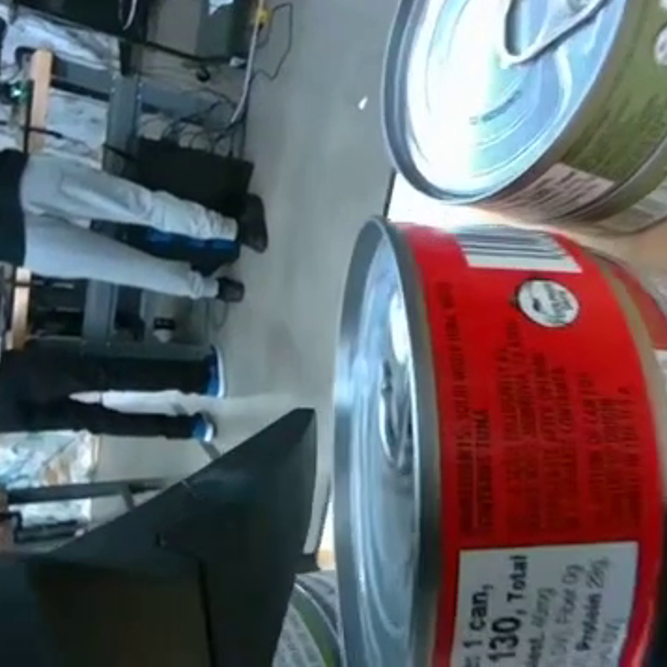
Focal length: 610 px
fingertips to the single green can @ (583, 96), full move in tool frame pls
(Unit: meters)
0.030 m to the right; 0.059 m up; 0.038 m forward
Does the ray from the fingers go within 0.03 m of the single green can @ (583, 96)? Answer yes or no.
No
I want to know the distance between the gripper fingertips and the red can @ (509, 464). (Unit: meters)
Roughly 0.033 m
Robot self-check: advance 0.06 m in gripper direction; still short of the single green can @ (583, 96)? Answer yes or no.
No
